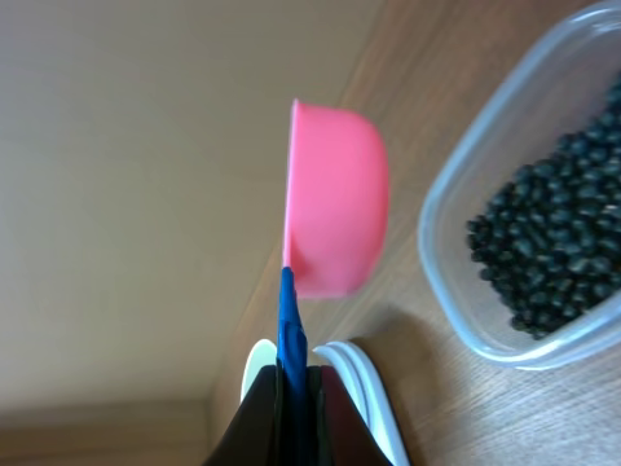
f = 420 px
Q1. Depth-wise, the point at (208,324) or the point at (577,268): which comes first? Use a full sentence.
A1. The nearer to the camera, of the point at (208,324) and the point at (577,268), is the point at (577,268).

Q2. Depth-wise, the point at (220,404) or the point at (58,23): which comes first? Use a full sentence.
A2. The nearer to the camera, of the point at (220,404) and the point at (58,23), is the point at (58,23).

Q3. Depth-wise, the point at (177,123) or the point at (514,111): which comes first? Use a full sentence.
A3. The nearer to the camera, of the point at (177,123) and the point at (514,111), is the point at (514,111).

Q4. Where along the depth axis is the point at (135,241), counting from the camera, in centimeters? Tell me briefly.
A4. The depth of the point at (135,241) is 64.5 cm.

Q5. How far are the point at (514,111) and the point at (177,123) from each other, in centimeters? Use a full sentence.
A5. The distance from the point at (514,111) to the point at (177,123) is 40.4 cm.

Q6. Quick check: how far is the point at (577,268) from the point at (220,404), in centimeters? Use a full sentence.
A6. The Euclidean distance from the point at (577,268) to the point at (220,404) measures 95.3 cm.

Q7. What's the spatial distance between the point at (208,324) and the point at (58,23), in centimeters? Use a full sentence.
A7. The estimated distance from the point at (58,23) to the point at (208,324) is 61.4 cm.

